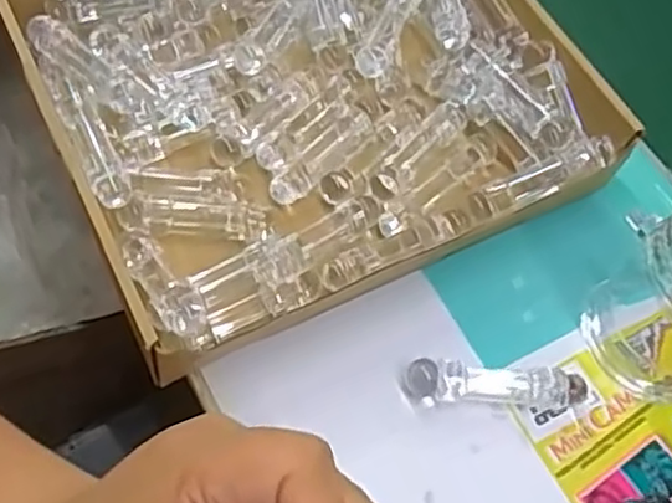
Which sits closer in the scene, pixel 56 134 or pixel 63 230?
pixel 56 134

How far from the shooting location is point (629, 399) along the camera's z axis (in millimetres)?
463

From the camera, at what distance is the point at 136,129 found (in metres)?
0.49

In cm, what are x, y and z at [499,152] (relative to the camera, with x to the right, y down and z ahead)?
(10.5, -6.4, 51.9)

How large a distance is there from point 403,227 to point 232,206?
0.10 metres

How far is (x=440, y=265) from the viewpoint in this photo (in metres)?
0.49

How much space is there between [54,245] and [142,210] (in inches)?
10.87

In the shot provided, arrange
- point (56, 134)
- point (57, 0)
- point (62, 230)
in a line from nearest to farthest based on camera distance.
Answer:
point (56, 134)
point (57, 0)
point (62, 230)

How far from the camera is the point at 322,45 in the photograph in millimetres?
519

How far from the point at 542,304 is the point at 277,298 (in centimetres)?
15.8

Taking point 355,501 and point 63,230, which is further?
point 63,230

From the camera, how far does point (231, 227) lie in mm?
474

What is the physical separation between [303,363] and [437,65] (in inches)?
8.80

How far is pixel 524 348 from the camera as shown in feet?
1.57

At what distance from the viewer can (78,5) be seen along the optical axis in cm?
50.7

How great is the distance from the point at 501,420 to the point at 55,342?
29.9 cm

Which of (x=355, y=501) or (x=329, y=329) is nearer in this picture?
(x=355, y=501)

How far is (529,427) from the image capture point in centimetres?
44.7

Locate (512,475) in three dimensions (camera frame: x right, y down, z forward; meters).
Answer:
(0.093, 0.118, 0.435)

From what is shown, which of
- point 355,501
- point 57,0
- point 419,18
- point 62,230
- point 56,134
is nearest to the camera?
point 355,501

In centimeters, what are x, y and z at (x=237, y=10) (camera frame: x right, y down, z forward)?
(-6.8, -16.6, 53.8)

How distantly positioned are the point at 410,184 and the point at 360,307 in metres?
0.08

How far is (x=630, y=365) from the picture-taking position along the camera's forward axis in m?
0.47
